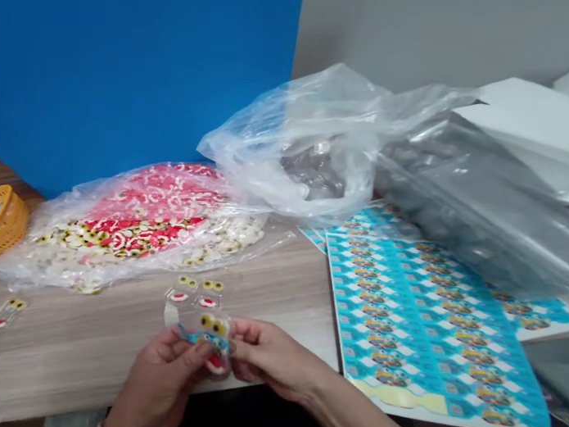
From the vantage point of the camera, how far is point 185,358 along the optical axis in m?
0.229

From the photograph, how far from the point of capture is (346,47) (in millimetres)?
992

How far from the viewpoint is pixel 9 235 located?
37.1 cm

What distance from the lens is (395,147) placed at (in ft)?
2.113

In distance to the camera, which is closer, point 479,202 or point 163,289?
point 163,289

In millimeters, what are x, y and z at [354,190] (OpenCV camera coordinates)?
(131, -63, 592)

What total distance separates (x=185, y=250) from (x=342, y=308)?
0.295m

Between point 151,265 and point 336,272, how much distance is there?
0.338 meters

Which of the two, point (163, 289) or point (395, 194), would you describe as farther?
point (395, 194)

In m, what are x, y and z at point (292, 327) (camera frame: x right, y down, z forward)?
(0.009, 0.239, 0.425)

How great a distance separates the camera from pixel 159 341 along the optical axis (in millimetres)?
256

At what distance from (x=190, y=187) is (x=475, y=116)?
0.600 meters

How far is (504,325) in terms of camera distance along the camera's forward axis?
495 millimetres

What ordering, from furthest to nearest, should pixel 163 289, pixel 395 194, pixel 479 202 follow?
1. pixel 395 194
2. pixel 479 202
3. pixel 163 289

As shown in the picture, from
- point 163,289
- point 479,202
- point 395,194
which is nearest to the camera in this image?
point 163,289

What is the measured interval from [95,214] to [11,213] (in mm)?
162

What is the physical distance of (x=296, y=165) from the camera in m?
0.654

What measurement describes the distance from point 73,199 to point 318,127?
564 millimetres

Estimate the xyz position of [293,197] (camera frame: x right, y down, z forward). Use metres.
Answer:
(0.011, -0.038, 0.504)

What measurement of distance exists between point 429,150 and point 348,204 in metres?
0.215

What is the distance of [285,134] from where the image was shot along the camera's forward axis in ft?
1.847

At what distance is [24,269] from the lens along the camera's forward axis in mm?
372
